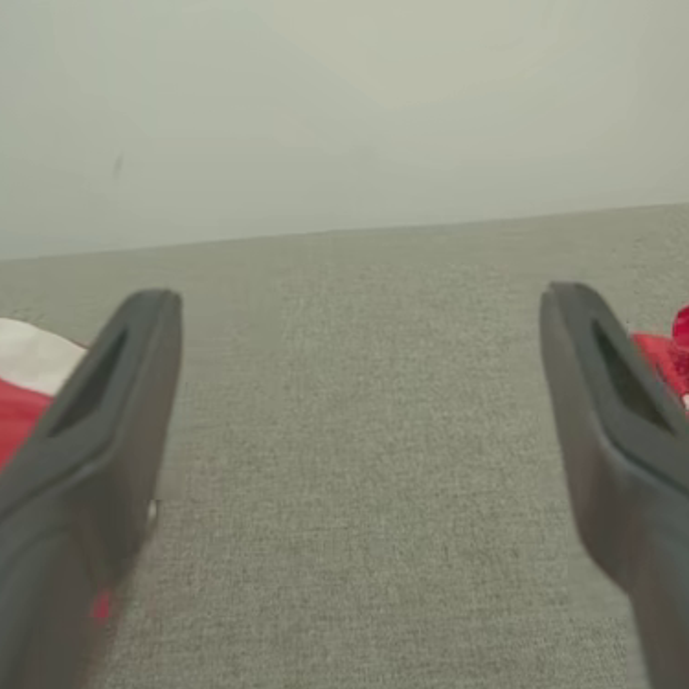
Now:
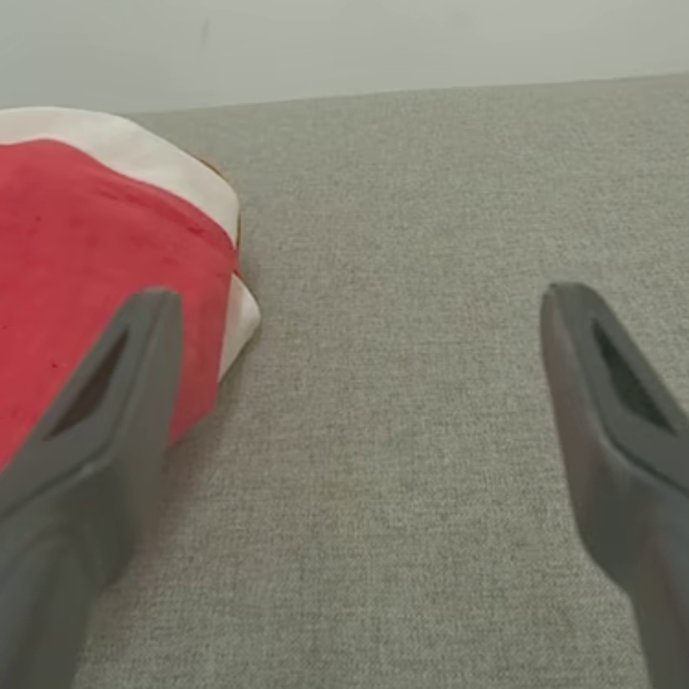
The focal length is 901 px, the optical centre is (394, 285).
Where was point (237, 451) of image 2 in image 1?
[131, 653]
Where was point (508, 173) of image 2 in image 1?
[401, 337]
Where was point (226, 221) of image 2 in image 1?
hidden
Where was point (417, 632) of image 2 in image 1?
out of view
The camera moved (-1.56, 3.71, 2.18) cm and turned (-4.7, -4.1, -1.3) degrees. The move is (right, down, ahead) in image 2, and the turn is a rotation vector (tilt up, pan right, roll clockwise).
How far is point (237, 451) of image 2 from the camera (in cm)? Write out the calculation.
Same point in image 1: (131, 653)
Lens distortion: small
Without the rotation = (131, 653) rotated by (4.7, 4.1, 1.3) degrees = (199, 559)
Disparity in y = 559 - 451 = 108 px
Pixels from centre = 559 - 285 = 274 px
Depth = (focal length * move down - pixels from centre * move ahead) / disparity = (901 * 3.71 - 274 * 2.18) / 108 = (3342.71 - 597.32) / 108 = 2745.39 / 108 = 25.4 cm
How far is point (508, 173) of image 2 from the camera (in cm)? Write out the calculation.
Same point in image 1: (401, 337)
Lens distortion: small
Without the rotation = (401, 337) rotated by (4.7, 4.1, 1.3) degrees = (465, 264)
Disparity in y = 264 - 173 = 91 px
Pixels from centre = 264 - 285 = -21 px
Depth = (focal length * move down - pixels from centre * move ahead) / disparity = (901 * 3.71 - (-21) * 2.18) / 91 = (3342.71 - (-45.78)) / 91 = 3388.49 / 91 = 37.2 cm
